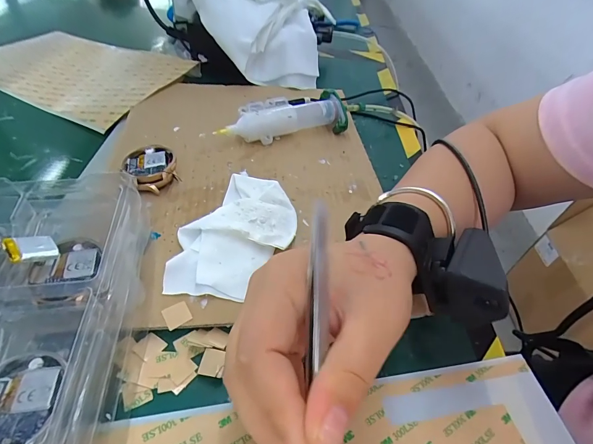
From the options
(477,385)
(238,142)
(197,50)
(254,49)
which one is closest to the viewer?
(477,385)

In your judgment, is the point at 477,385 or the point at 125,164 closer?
the point at 477,385

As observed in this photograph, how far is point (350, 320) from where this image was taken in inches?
5.72

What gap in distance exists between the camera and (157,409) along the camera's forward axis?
0.19 meters

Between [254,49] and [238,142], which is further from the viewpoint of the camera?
[254,49]

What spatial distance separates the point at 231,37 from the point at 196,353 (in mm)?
366

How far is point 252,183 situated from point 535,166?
9.40 inches

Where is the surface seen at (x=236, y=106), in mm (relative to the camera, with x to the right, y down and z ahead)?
(-73, -141, 419)

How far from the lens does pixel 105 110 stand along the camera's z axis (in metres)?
0.39

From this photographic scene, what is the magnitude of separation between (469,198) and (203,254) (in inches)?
7.94

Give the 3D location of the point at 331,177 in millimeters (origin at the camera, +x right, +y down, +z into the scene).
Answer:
(33, -42, 329)

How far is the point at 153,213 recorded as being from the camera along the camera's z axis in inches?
10.88

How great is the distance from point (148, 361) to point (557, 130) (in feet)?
1.02

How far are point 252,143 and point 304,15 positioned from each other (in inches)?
9.08

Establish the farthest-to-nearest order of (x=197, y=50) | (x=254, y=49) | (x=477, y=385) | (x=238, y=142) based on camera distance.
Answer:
(x=197, y=50) → (x=254, y=49) → (x=238, y=142) → (x=477, y=385)

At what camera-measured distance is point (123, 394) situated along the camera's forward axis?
0.19 meters

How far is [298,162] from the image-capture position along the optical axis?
13.28 inches

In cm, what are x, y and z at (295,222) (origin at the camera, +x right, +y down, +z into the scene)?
(-0.1, 0.1, 27.4)

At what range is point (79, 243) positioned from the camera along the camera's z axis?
21.9 cm

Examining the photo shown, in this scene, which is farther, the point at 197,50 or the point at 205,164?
the point at 197,50

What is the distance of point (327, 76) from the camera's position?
1.897 feet

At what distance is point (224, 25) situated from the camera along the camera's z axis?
41.5 cm

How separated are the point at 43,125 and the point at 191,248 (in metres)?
0.27
